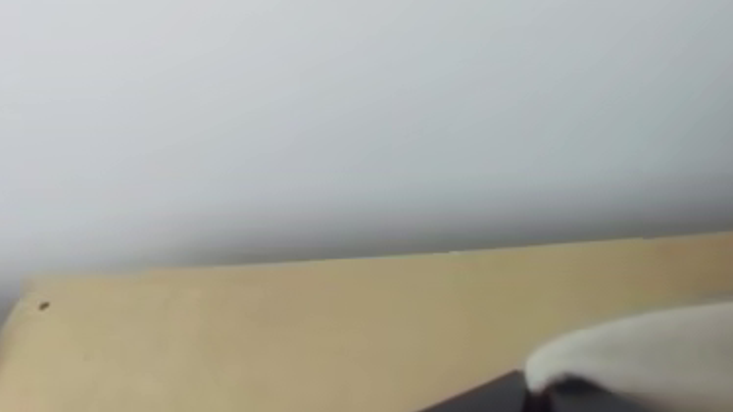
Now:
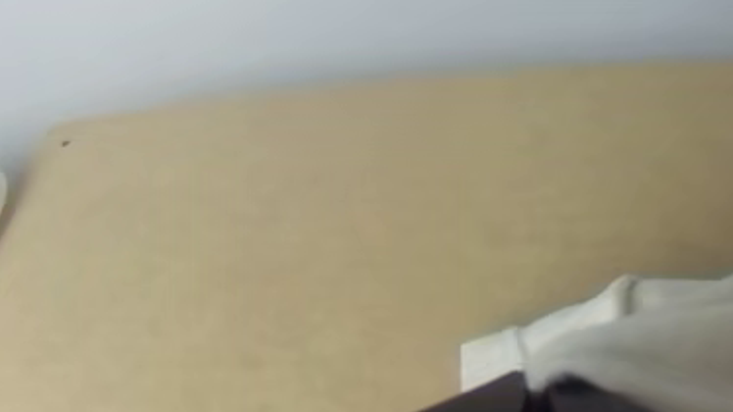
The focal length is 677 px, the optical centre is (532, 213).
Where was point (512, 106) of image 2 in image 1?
[575, 297]
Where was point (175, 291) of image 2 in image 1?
out of view
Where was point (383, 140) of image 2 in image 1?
[413, 345]
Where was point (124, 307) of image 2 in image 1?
out of view
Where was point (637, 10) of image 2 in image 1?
[714, 145]
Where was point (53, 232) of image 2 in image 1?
out of view
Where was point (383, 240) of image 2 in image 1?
out of view
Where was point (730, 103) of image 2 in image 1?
out of view
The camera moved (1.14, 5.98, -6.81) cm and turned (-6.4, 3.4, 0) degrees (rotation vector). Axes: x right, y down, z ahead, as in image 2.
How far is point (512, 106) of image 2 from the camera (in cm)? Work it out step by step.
In image 1: (575, 297)
Lens distortion: small
Corrected for the turn = (575, 297) rotated by (6.4, -3.4, 0) degrees = (535, 221)
Parallax in y = 221 - 106 = 115 px
Pixels from centre = 221 - 213 = 8 px
Depth = (focal length × move down - pixels from centre × move ahead) / parallax = (677 × 5.98 - 8 × (-6.81)) / 115 = (4048.46 - (-54.48)) / 115 = 4102.94 / 115 = 35.7 cm
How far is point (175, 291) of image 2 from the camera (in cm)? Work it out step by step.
In image 1: out of view, so can't triangulate
Estimated depth ≈ 25.6 cm
